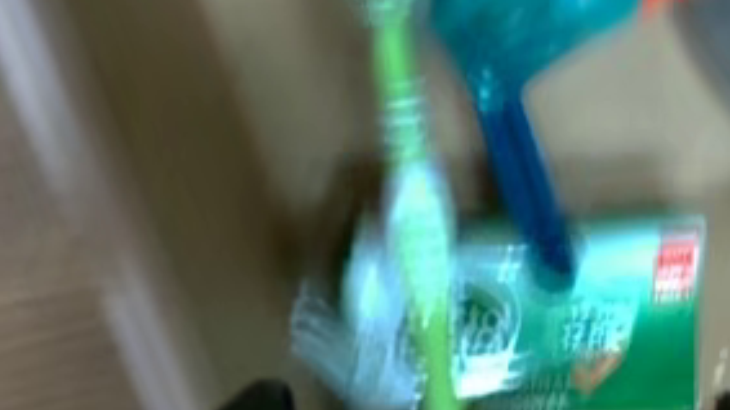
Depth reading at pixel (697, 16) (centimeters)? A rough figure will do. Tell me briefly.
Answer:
Looks like 21 centimeters.
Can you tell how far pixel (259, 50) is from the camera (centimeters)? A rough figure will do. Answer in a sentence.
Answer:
It's roughly 22 centimeters from the lens.
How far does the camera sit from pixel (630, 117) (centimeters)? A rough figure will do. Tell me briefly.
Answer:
Close to 22 centimeters.
